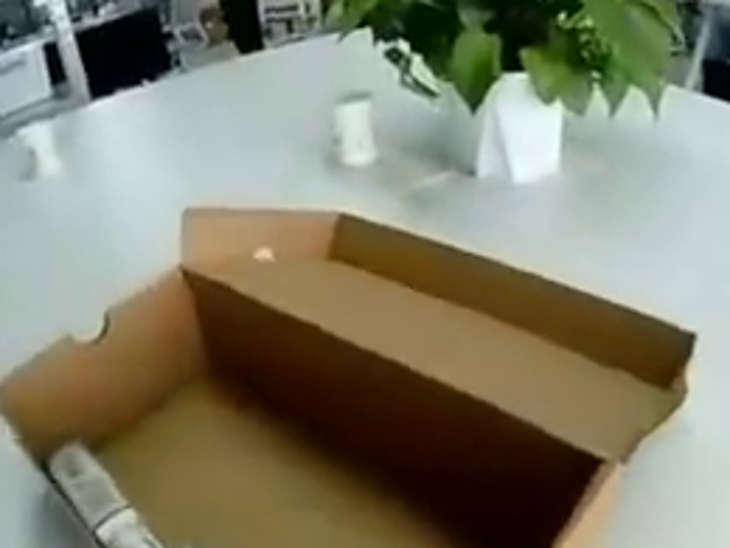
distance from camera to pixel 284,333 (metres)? 0.332 m
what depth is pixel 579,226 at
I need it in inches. 21.7 in
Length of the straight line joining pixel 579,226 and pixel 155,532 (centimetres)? 45.6 cm
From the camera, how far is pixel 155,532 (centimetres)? 29.9 cm
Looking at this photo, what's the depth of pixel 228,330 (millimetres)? 375 mm
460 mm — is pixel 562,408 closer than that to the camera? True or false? true
